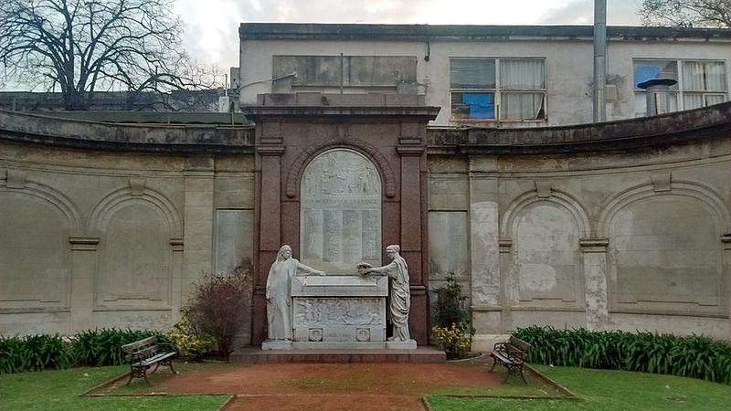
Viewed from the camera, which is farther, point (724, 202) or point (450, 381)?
point (724, 202)

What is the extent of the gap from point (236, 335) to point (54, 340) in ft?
11.6

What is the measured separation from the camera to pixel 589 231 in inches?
563

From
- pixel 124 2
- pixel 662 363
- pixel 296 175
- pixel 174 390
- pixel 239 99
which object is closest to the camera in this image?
pixel 174 390

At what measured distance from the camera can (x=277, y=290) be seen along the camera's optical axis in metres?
12.9

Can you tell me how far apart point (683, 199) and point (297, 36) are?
1079 centimetres

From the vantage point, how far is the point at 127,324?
1415cm

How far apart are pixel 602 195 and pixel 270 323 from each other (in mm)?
7729

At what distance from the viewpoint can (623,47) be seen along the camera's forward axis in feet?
60.3

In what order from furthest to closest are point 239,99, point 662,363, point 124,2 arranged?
1. point 124,2
2. point 239,99
3. point 662,363

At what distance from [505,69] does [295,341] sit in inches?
394

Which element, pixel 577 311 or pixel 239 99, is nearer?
pixel 577 311

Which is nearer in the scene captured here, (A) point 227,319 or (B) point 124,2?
(A) point 227,319

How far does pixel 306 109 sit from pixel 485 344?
255 inches

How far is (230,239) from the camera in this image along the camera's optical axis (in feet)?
47.9

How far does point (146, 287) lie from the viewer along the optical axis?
1438cm

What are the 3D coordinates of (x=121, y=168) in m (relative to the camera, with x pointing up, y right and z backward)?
(0.83, -5.49, -14.55)

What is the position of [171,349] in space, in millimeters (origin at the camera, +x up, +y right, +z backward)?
(-2855, -3852, -12789)

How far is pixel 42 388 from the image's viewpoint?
10023 mm

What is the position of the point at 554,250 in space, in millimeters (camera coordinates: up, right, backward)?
(-1022, 4262, -14562)

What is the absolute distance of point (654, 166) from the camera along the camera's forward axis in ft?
44.9

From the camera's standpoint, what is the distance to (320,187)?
555 inches

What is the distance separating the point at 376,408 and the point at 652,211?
8315mm
